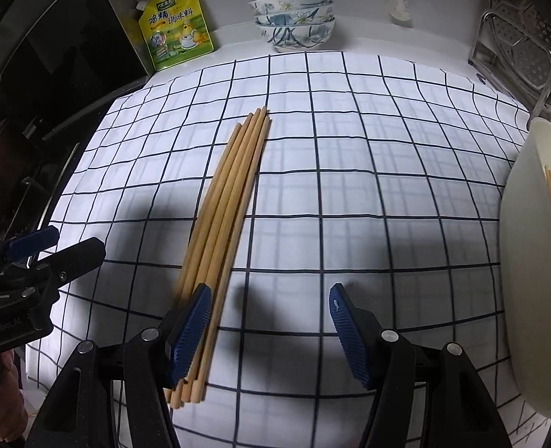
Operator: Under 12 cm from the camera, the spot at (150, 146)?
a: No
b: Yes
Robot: a
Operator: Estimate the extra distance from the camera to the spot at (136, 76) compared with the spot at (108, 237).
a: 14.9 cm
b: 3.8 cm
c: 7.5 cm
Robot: a
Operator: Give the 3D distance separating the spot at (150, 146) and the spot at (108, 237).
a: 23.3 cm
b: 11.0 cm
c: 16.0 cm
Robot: b
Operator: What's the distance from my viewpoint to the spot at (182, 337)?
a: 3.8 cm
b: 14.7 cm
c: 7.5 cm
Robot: c
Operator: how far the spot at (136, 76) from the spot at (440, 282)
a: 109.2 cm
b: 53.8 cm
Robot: b
